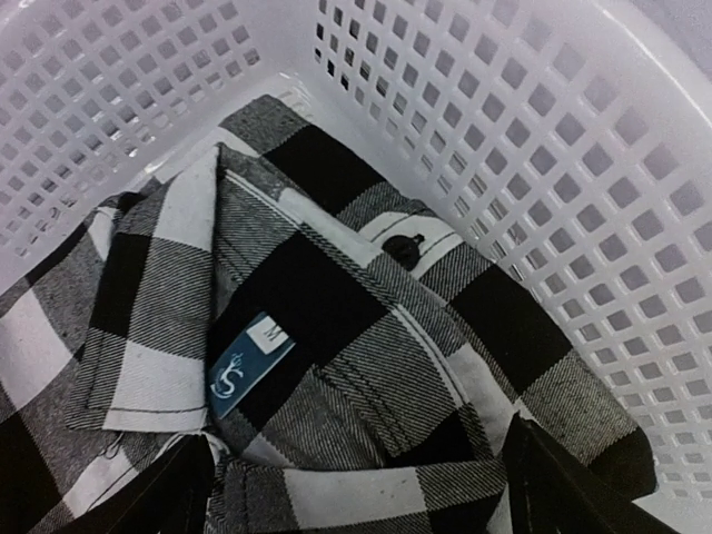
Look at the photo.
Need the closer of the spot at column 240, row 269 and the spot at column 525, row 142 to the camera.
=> The spot at column 525, row 142
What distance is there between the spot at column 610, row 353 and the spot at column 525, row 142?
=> About 0.073 m
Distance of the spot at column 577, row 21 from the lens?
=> About 0.061 m
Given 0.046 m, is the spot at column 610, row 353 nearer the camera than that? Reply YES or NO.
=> NO
